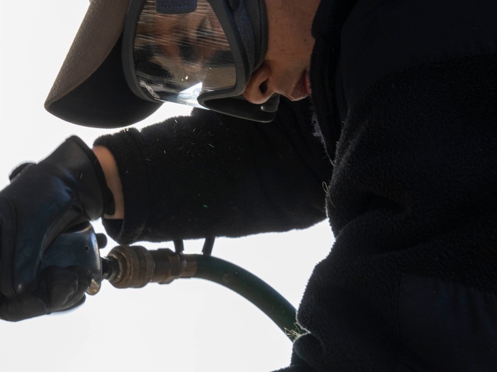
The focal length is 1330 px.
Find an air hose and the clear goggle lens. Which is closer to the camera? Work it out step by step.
Air hose: at (196, 266), depth ≈ 123.5 cm
Clear goggle lens: at (182, 54), depth ≈ 101.3 cm
Compare the depths: 101.3 < 123.5
Closer to the camera: clear goggle lens
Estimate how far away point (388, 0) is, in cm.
84.8
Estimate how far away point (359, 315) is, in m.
0.810
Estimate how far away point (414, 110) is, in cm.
81.7
